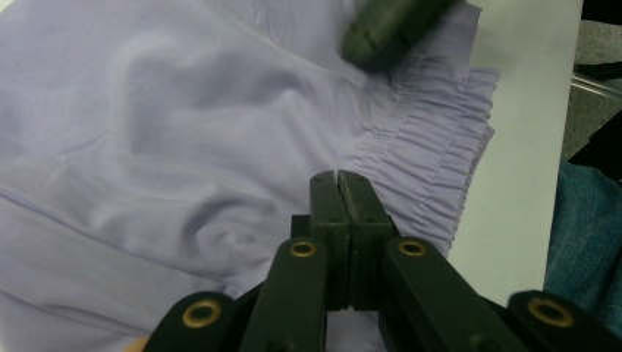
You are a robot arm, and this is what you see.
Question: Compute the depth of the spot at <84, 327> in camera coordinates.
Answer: 3.6 inches.

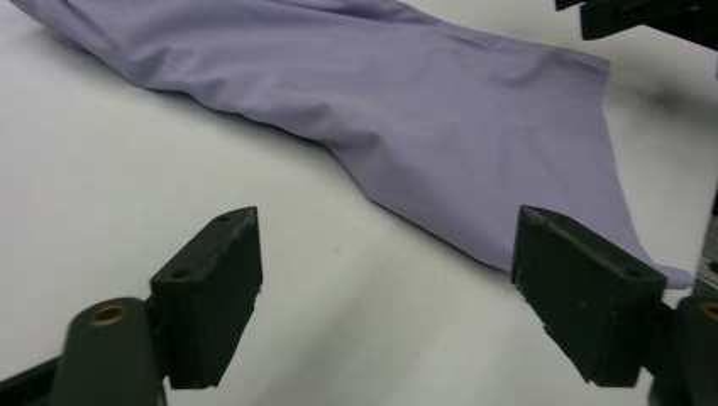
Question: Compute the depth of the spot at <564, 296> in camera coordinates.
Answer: 3.1 inches.

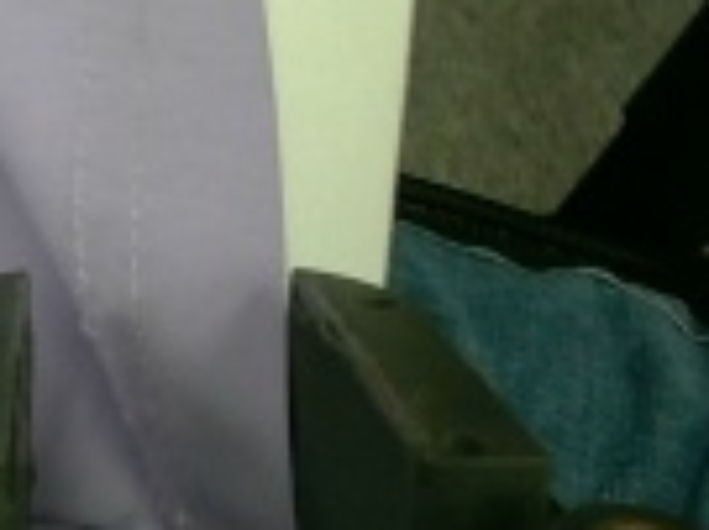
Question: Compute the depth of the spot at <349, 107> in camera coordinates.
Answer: 6.6 inches.

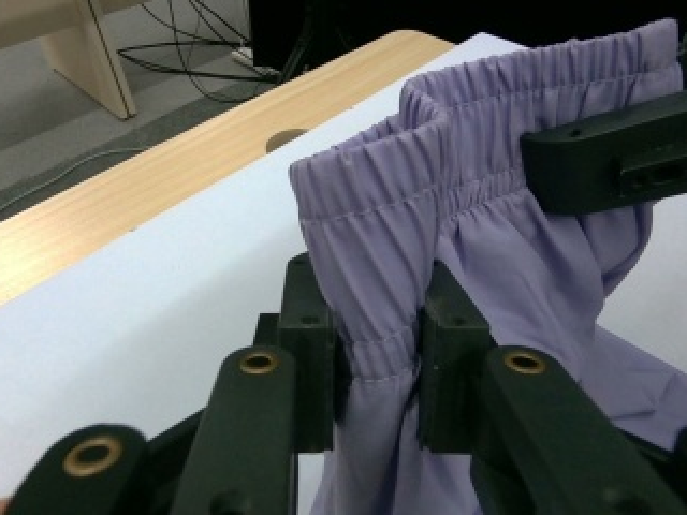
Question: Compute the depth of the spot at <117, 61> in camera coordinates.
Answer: 56.9 inches.

